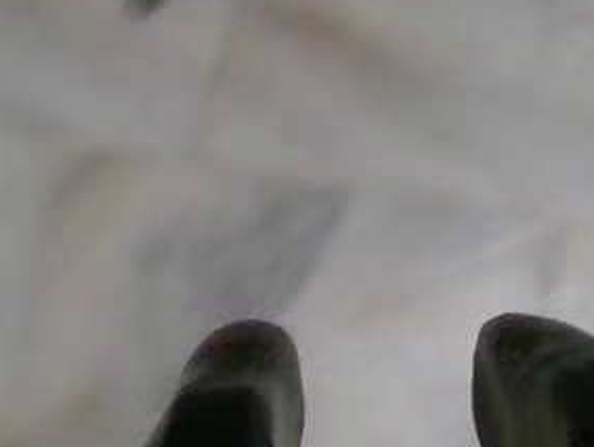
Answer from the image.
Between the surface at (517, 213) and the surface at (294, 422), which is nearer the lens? The surface at (294, 422).
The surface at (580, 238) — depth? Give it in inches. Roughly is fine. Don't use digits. Twenty-seven inches.
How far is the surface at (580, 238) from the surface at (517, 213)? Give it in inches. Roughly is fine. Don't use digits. Two inches.
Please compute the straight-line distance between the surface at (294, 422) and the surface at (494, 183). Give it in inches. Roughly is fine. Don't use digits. Twenty-six inches.
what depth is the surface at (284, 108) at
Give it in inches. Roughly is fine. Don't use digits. Thirty-one inches.
